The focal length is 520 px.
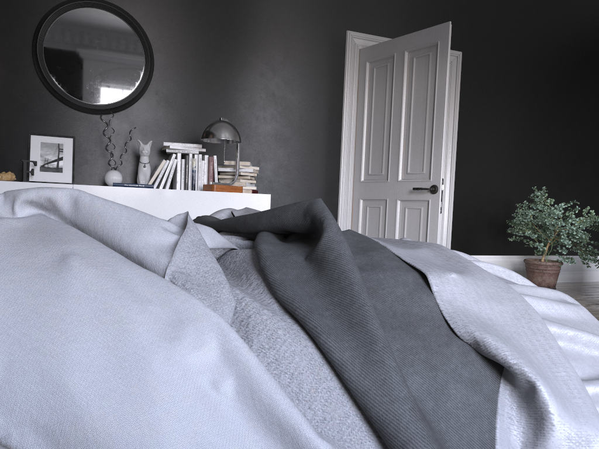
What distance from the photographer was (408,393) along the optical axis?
777 mm

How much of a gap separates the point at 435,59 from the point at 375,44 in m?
0.96

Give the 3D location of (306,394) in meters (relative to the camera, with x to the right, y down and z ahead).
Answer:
(0.01, 0.25, 0.80)

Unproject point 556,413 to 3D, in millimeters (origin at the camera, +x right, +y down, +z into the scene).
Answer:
(402, 279, 813)

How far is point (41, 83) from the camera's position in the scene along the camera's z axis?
13.5ft

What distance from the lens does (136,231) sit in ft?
3.26

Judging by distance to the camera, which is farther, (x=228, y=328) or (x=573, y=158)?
(x=573, y=158)

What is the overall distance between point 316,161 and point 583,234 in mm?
2779

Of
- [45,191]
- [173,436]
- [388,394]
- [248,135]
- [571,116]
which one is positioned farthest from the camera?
[571,116]

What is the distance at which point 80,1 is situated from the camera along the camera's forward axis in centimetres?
412

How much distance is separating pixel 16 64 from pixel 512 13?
5.07 m

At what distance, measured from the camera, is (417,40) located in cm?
456

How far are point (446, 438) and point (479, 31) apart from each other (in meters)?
5.78

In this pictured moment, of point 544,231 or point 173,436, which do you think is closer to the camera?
point 173,436

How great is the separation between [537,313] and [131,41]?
4182mm

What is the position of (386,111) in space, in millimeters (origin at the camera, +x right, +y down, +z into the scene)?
(817, -1162, 4875)

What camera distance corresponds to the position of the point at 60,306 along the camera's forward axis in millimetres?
772

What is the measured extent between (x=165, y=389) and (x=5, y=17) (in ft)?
14.1

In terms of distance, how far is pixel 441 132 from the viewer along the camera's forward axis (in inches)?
172

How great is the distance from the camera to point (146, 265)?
94 cm

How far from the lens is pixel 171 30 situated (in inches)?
175

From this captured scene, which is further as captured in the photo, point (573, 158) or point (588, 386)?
point (573, 158)

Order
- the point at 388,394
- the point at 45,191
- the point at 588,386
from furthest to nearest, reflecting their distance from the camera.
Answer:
the point at 45,191
the point at 588,386
the point at 388,394
